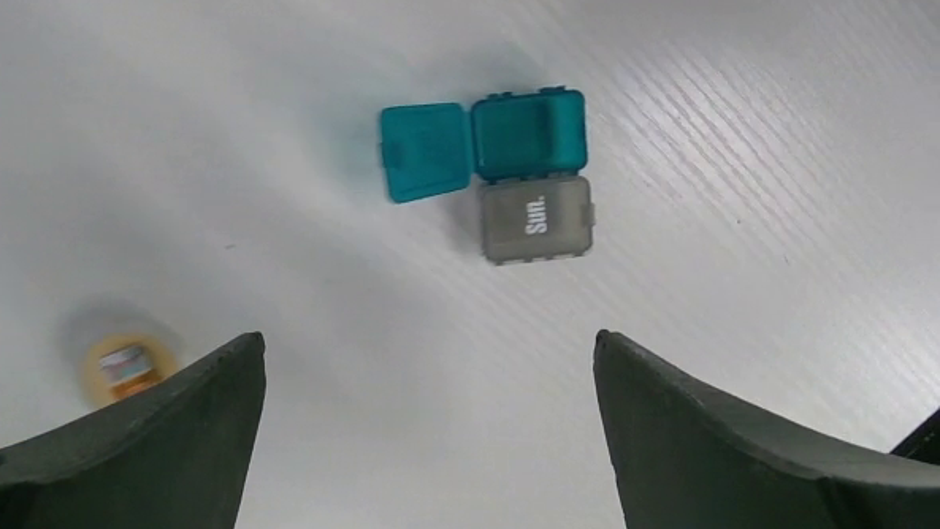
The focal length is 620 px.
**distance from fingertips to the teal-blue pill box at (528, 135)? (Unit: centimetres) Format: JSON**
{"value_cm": 9.4}

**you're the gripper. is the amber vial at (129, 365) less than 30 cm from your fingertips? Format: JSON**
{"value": true}

